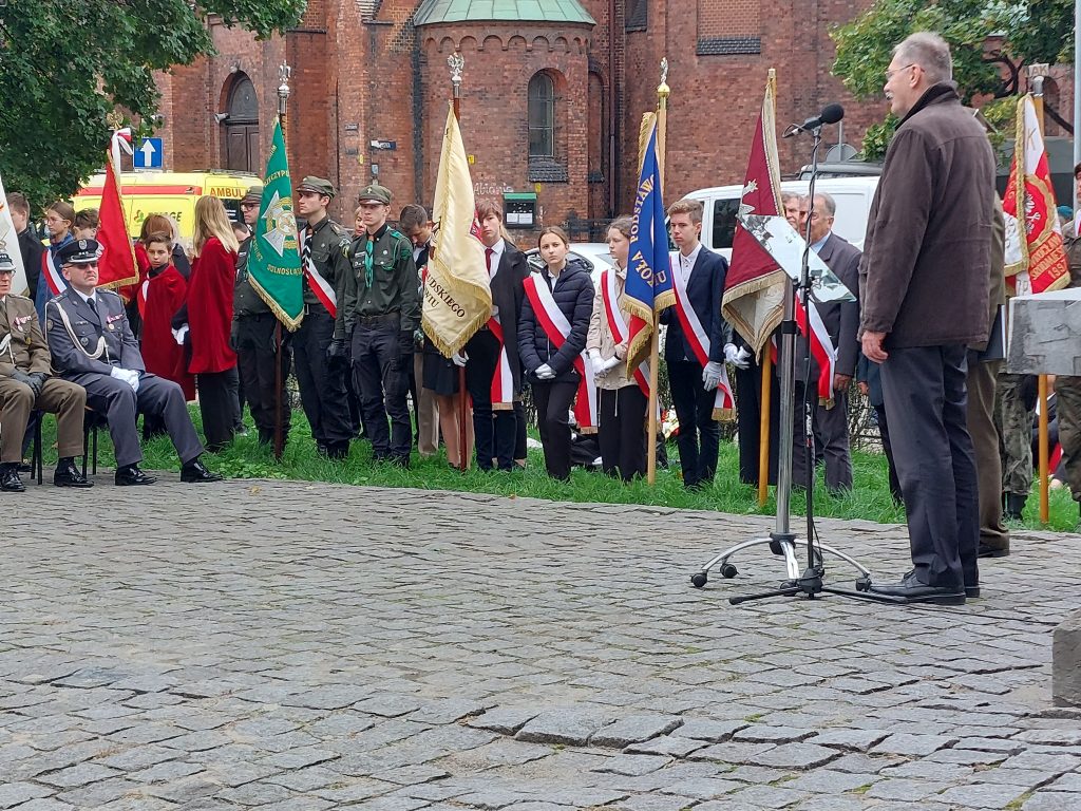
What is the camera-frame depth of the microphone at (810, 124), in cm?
730.5
